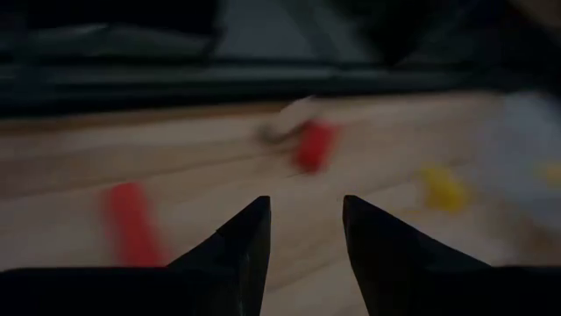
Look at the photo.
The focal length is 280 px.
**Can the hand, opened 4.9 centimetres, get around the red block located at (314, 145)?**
yes

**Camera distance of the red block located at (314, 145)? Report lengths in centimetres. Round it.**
The camera sees the red block located at (314, 145) at a depth of 29 centimetres.

